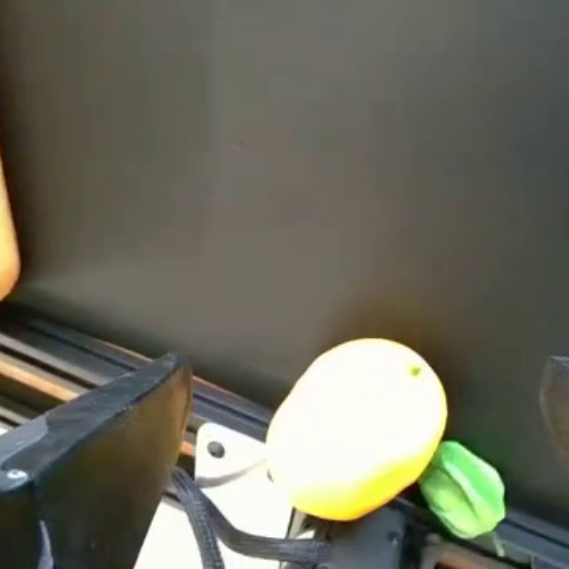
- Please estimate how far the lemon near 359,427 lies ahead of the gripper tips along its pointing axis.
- Around 0.06 m to go.
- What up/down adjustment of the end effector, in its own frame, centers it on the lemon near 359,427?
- It's 0.05 m down.
